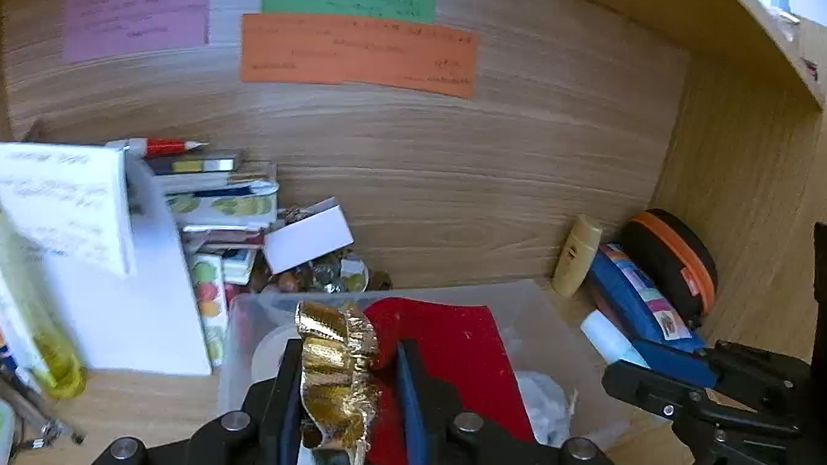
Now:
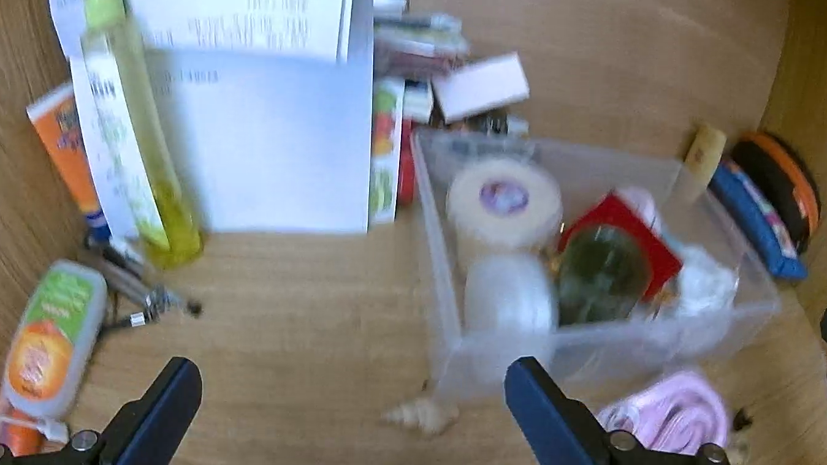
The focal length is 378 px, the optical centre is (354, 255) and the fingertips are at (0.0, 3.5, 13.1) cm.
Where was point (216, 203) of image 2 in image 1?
[90, 348]
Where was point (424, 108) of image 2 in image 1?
[242, 274]
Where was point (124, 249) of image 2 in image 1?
[26, 378]
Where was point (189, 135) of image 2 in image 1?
[61, 295]
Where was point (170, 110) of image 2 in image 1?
[44, 275]
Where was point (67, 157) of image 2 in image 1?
out of view
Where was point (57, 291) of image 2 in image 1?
out of view
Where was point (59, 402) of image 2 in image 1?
out of view
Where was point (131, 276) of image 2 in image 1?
[31, 406]
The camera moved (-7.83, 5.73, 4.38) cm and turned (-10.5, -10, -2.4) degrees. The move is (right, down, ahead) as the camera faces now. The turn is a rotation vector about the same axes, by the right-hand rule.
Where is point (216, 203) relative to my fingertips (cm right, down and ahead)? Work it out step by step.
Match in image 1: (90, 348)
Lens distortion: too large to triangulate
Depth ≈ 26.5 cm
Right of the camera ≈ -10.3 cm
Down from the camera ≈ -3.9 cm
Offset = (right, down, depth) - fingertips = (-10.3, -3.9, 26.5) - (0.0, 3.5, 13.1) = (-10.3, -7.4, 13.4) cm
Between the fingers? no
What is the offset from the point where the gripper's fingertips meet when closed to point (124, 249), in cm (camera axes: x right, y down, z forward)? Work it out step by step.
Match in image 1: (26, 378)
Lens distortion: too large to triangulate
Depth ≈ 25.2 cm
Right of the camera ≈ -17.7 cm
Down from the camera ≈ -0.5 cm
Offset = (right, down, depth) - fingertips = (-17.7, -0.5, 25.2) - (0.0, 3.5, 13.1) = (-17.7, -4.0, 12.1) cm
Between the fingers? no
